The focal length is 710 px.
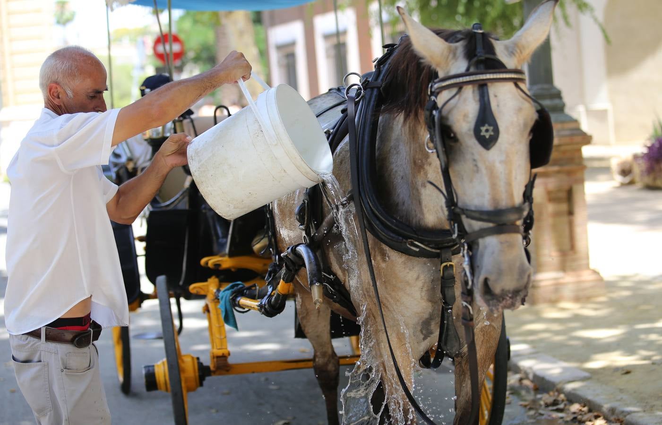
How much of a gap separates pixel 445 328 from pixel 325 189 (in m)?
0.71

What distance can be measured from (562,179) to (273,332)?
2857 mm

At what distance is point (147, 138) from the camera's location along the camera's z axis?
4211 millimetres

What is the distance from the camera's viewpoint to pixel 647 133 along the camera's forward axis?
16.9 meters

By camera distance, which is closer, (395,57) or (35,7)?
(395,57)

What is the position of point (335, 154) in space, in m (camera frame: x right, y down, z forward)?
(0.02, -0.24, 2.90)

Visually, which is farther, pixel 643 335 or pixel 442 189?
pixel 643 335

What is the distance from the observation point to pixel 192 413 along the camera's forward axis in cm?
453

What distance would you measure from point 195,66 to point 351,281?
144 feet

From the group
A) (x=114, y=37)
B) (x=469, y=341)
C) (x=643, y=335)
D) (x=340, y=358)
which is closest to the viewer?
(x=469, y=341)

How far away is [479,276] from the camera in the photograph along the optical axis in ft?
6.56

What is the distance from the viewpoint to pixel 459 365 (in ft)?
9.23

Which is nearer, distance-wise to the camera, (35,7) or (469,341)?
(469,341)

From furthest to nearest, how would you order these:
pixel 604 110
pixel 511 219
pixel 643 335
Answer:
pixel 604 110
pixel 643 335
pixel 511 219

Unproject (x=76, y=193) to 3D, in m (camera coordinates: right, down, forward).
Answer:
(-0.87, -0.07, 2.44)

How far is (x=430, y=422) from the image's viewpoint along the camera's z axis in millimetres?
2547

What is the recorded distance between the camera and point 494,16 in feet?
39.9

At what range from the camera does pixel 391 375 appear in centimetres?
268

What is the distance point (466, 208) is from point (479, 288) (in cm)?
23

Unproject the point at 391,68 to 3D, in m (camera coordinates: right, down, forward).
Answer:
(0.22, -0.52, 2.59)

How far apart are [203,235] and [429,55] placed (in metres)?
2.51

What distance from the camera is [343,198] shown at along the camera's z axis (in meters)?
2.72

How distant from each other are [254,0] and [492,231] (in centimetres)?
393
